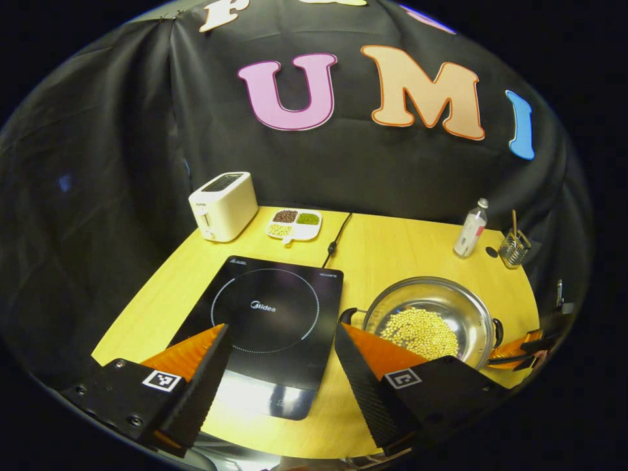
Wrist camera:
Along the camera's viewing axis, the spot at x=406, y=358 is 3.6 inches out.
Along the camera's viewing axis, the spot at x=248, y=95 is 17.7 inches out.
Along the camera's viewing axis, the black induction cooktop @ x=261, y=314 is 12.4 inches out.
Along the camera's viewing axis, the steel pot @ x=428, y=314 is 12.8 inches out.
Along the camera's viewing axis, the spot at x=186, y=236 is 27.5 inches out.
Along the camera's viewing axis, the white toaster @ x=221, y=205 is 18.1 inches out.
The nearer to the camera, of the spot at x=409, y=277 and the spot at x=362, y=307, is the spot at x=362, y=307.
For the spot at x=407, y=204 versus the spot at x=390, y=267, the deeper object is the spot at x=407, y=204.
